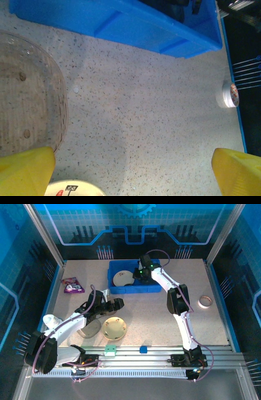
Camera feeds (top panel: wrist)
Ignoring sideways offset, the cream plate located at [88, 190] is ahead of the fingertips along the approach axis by 5cm.
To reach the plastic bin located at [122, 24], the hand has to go left.
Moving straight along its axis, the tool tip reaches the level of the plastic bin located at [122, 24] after 16cm.
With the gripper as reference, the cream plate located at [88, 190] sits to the left.
